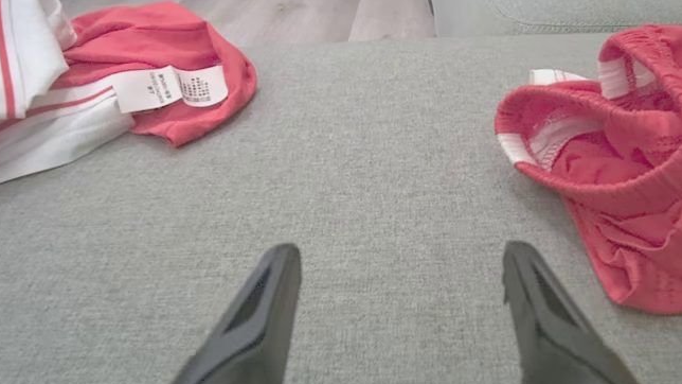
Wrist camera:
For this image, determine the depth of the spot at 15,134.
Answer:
about 30 centimeters
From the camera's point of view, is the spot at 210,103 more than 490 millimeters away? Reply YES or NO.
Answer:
NO
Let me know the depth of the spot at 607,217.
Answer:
about 19 centimeters
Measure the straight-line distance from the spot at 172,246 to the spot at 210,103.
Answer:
about 12 centimeters
